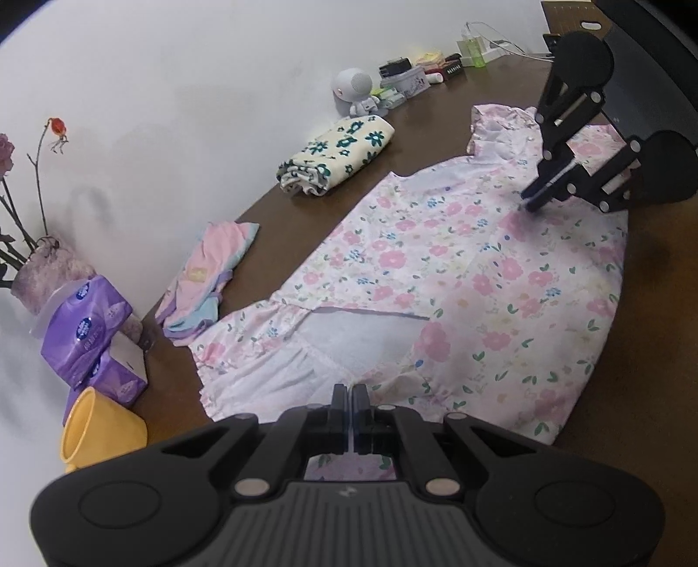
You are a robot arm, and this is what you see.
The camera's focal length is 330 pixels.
* **the yellow mug at x=100, y=431 depth value (millimetres):** 240
* **closest between the folded pink garment at x=209, y=271 and the white round toy at x=356, y=93:** folded pink garment
* **depth reading for the folded cream flowered cloth at x=336, y=157 (millimetres):** 423
* **the surface at x=107, y=411 depth value (millimetres):** 259
* **camera-to-surface at x=579, y=108 distance (millimetres):** 135
